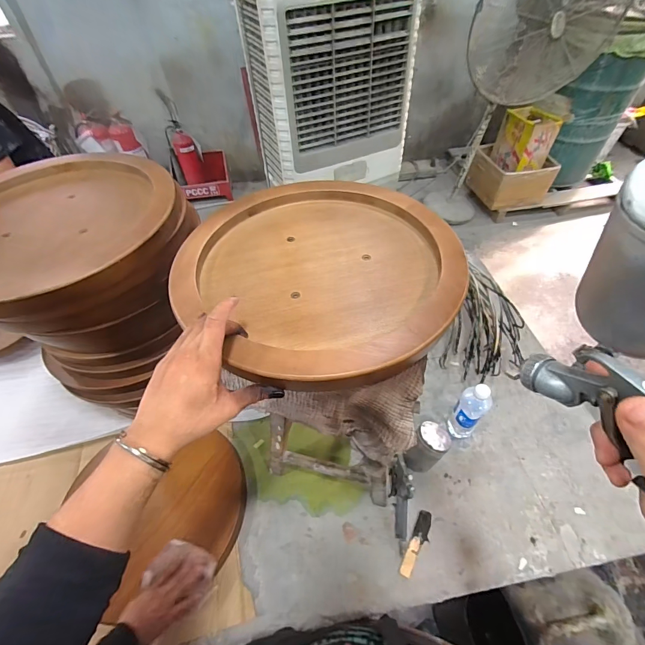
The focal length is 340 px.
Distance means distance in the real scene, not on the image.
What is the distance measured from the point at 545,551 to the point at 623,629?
213 mm

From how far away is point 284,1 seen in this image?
1297mm

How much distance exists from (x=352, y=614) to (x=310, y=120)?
1.86 metres

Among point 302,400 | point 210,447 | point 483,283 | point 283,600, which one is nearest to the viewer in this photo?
point 302,400

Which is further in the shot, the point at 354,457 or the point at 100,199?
the point at 100,199

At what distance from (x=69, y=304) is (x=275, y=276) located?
0.34 m

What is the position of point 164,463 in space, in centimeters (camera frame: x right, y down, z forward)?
(-14.9, 13.3, 31.8)

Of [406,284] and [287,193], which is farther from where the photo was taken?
[287,193]

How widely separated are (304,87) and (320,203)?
4.192ft

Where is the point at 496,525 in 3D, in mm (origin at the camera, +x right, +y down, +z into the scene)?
(409, 476, 791)

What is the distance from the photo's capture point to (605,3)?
1715mm

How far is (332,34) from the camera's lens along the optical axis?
1446mm

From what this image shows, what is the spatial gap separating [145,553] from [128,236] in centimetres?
65.6

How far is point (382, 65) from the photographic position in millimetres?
1637

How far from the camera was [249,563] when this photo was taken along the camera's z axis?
0.74 meters

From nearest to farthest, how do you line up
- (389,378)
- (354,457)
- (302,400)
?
(389,378) < (302,400) < (354,457)

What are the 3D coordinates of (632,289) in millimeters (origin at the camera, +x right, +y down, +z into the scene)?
(169, -18, 184)

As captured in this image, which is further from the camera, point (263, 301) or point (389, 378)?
point (263, 301)

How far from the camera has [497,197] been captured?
237.5cm

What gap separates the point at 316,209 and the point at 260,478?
2.188ft

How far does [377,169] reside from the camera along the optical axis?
2016mm

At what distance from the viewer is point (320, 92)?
5.253ft

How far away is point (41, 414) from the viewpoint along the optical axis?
0.99 m
